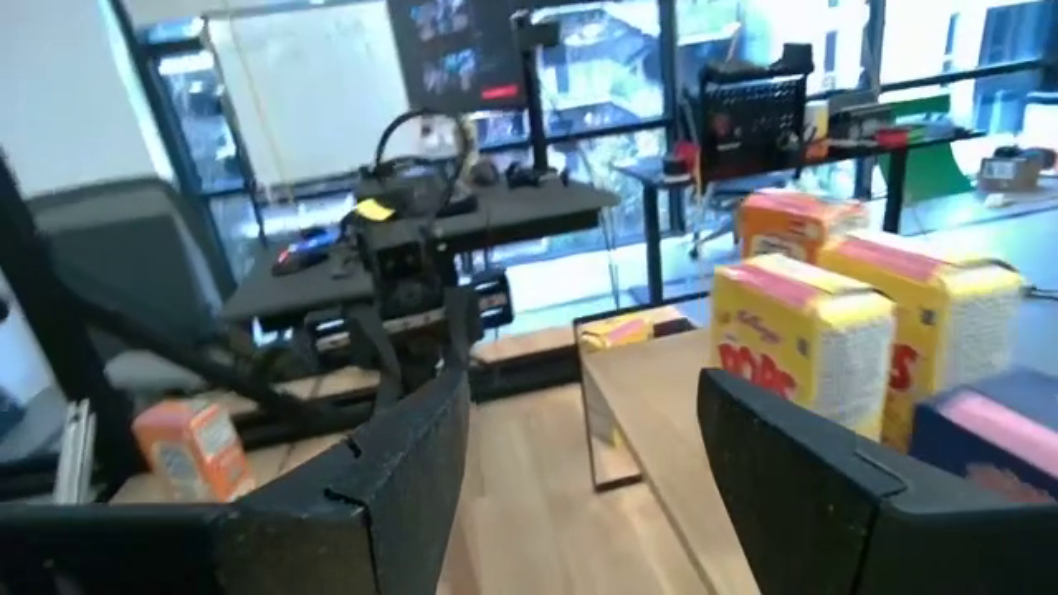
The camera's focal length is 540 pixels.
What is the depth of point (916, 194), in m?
3.587
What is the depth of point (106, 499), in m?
0.596
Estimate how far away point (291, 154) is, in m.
3.045
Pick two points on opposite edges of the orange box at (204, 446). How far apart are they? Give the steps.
True span ≈ 9.1 cm
Edges: (153, 470), (235, 432)
Span in pixels = sqrt((235 - 153)^2 + (470 - 432)^2) = 90 px
